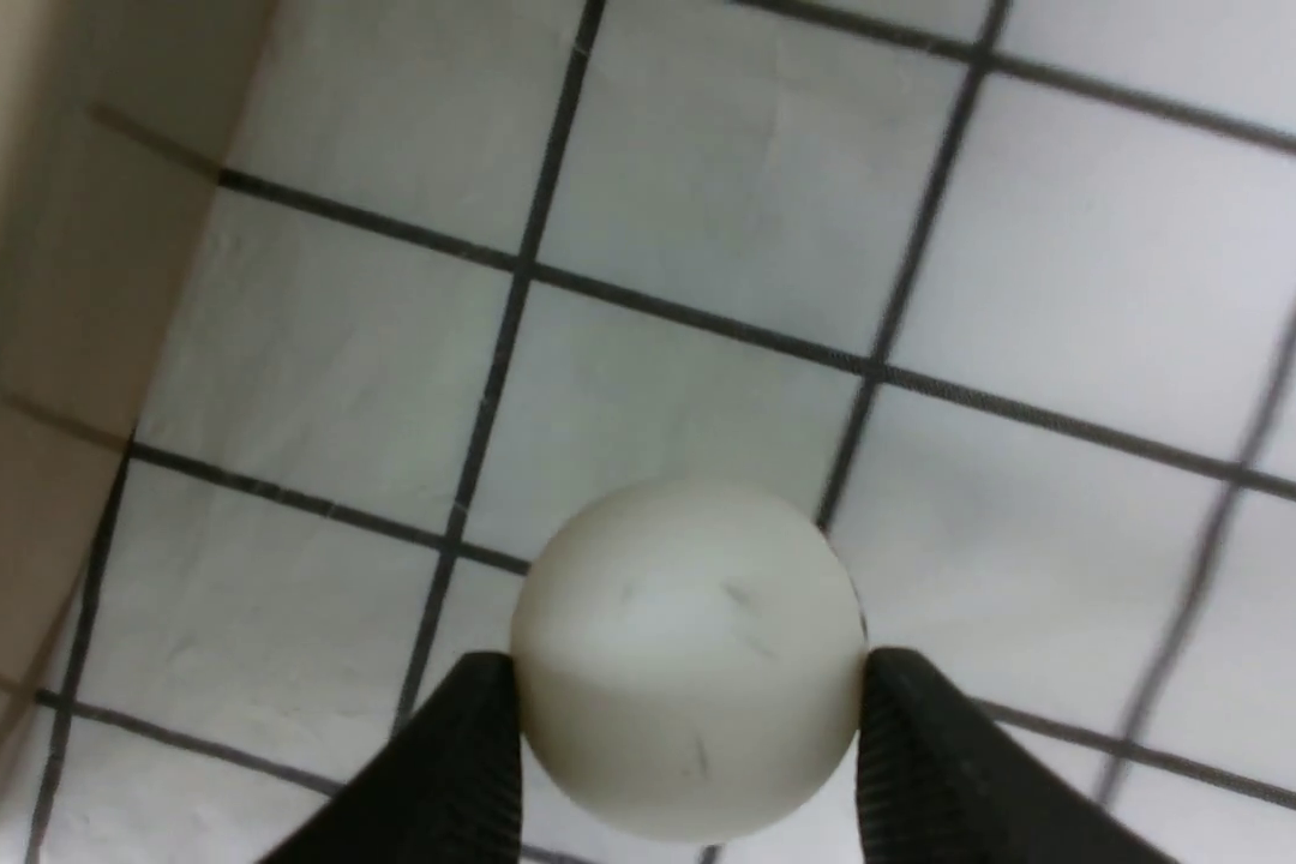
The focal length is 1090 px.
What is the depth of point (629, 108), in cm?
13.7
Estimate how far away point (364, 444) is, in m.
0.15
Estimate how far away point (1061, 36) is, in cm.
13.1
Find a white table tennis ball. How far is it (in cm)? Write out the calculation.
Pixel: (689, 646)
Opposite edges: (515, 661), (863, 661)
Apparent size = 863 − 515 = 348 px
Actual size ≈ 3.7 cm
Distance from the camera = focal length × actual size ÷ apparent size = 1090 × 3.7 ÷ 348 = 11.6 cm
